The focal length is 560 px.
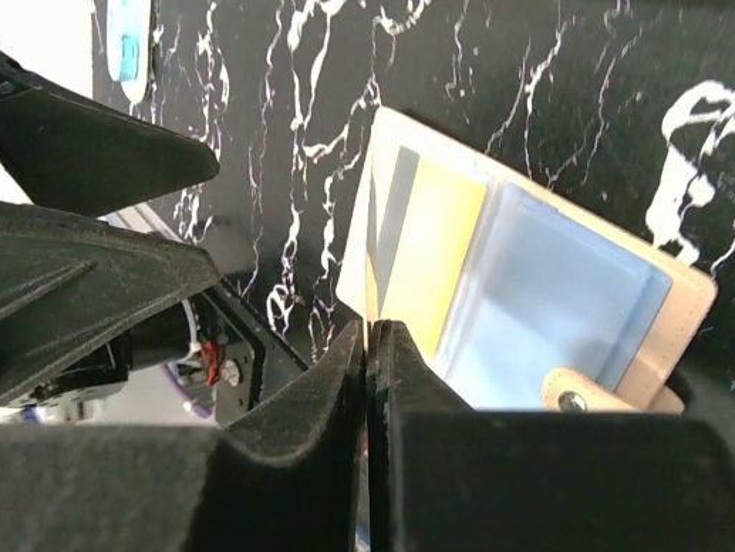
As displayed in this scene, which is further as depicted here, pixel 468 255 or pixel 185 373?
pixel 185 373

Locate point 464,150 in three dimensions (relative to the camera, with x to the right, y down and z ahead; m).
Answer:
(0.039, -0.051, 0.225)

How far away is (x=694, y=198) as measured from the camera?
0.535 feet

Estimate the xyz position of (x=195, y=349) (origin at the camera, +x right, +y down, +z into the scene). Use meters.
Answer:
(-0.134, 0.057, 0.448)

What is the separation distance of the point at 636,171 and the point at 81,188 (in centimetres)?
21.5

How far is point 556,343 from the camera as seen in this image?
20.2cm

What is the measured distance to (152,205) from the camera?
512 mm

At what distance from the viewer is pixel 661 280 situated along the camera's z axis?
168mm

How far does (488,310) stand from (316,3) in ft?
0.597

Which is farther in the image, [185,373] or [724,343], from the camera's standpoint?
[185,373]

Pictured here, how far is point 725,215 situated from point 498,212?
79 millimetres

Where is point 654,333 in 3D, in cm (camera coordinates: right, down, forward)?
(9.3, 1.9, 17.5)

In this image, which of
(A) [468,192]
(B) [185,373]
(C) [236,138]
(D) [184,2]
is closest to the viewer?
(A) [468,192]

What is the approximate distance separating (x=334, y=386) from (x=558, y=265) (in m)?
0.128

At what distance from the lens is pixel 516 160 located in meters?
0.209

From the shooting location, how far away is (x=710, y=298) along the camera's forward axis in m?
0.160

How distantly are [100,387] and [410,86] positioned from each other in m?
0.289

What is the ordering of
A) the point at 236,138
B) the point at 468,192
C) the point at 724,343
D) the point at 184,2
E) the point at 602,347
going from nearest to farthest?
the point at 724,343 < the point at 602,347 < the point at 468,192 < the point at 236,138 < the point at 184,2

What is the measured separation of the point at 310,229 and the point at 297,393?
0.774ft

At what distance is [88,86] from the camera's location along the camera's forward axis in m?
0.605

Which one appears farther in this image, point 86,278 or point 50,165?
point 50,165

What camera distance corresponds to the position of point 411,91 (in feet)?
0.805

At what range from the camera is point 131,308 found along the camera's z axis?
17.3 centimetres
